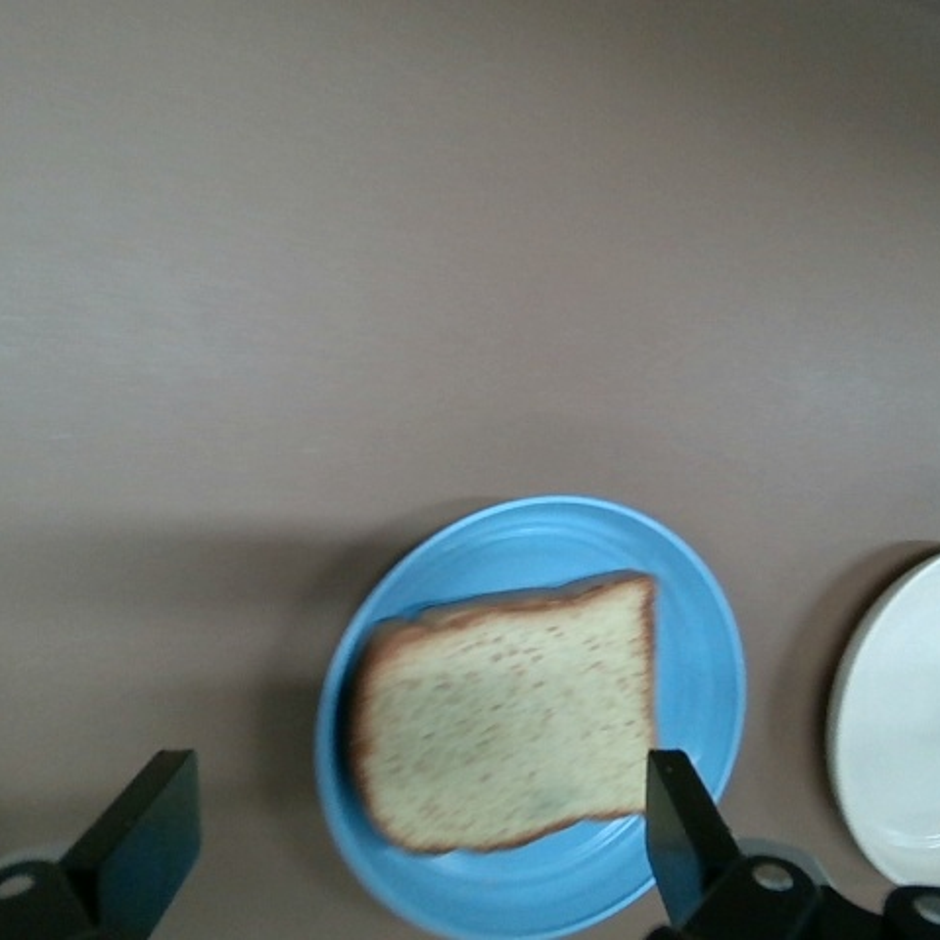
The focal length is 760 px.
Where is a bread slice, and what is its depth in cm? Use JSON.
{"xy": [502, 729], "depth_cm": 32.7}
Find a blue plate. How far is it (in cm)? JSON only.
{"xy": [564, 882], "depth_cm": 35.5}
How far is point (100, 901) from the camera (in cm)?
11.2
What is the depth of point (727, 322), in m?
0.38
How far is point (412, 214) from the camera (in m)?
0.32
